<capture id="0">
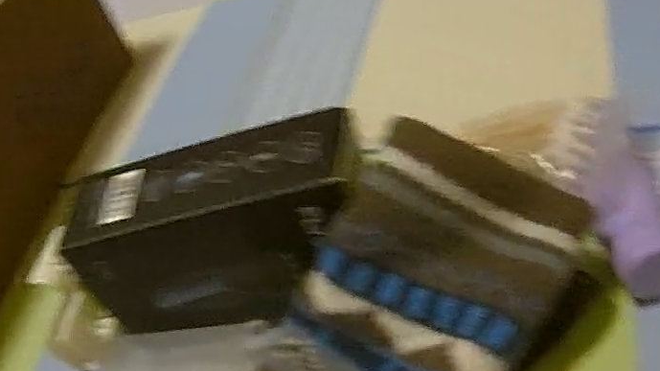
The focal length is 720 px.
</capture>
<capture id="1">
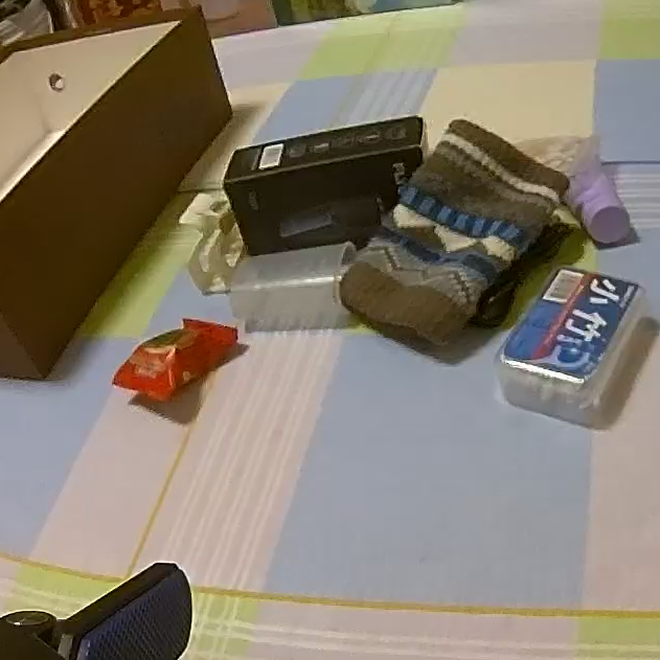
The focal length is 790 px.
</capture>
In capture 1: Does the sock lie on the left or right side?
right
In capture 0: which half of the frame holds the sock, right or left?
right
